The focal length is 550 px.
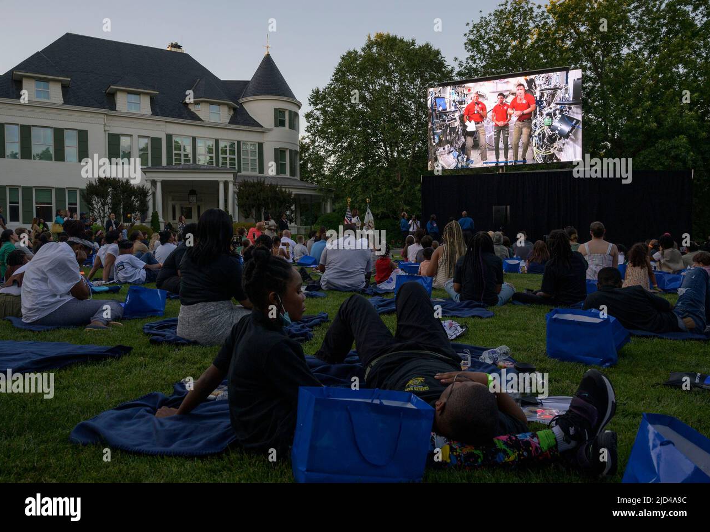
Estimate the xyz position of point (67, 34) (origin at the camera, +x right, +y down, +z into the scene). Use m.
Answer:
(-16.36, -13.17, 31.31)

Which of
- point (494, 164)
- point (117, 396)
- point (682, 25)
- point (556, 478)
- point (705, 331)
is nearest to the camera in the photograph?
point (556, 478)

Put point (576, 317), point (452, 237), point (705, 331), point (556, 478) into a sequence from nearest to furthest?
point (556, 478) < point (576, 317) < point (705, 331) < point (452, 237)

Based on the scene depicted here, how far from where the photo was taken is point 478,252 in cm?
844

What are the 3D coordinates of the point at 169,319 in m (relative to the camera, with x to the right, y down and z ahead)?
(-2.34, 0.68, 6.97)

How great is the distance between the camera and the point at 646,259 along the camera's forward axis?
866 centimetres

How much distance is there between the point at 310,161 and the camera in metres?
36.2

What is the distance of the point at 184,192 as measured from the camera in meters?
32.2

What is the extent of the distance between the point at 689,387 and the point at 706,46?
97.2 feet

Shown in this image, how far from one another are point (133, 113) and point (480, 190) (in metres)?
19.1

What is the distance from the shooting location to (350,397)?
256 cm

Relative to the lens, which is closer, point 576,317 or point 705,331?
point 576,317

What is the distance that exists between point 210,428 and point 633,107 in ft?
95.0

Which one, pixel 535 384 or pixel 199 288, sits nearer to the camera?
pixel 535 384

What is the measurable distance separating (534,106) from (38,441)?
20.0 metres

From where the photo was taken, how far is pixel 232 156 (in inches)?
1323

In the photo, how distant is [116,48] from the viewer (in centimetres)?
3258

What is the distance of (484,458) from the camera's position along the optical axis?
294 centimetres

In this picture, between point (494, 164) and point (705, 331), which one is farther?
point (494, 164)

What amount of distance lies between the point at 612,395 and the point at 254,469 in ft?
6.56

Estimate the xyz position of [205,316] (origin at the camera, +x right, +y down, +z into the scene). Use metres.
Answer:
(-1.57, 0.53, 5.78)

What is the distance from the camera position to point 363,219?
3272 centimetres

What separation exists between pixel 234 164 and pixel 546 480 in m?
32.7
